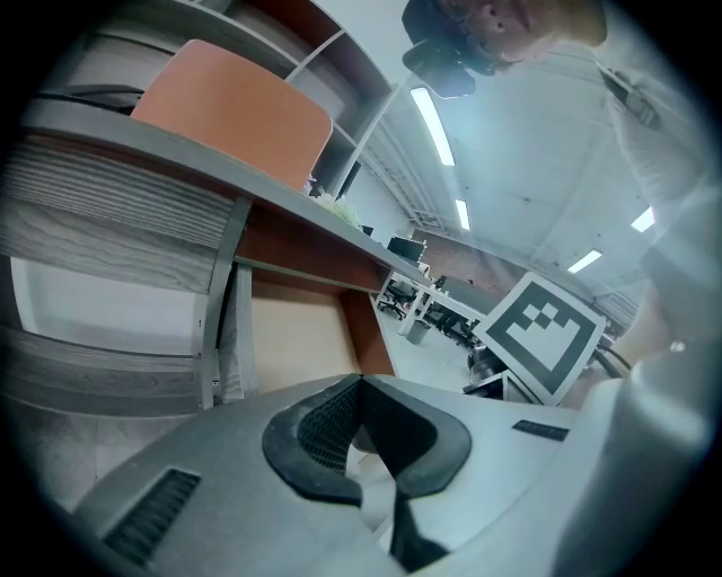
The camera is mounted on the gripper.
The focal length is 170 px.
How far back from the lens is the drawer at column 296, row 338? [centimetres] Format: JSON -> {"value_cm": 19}
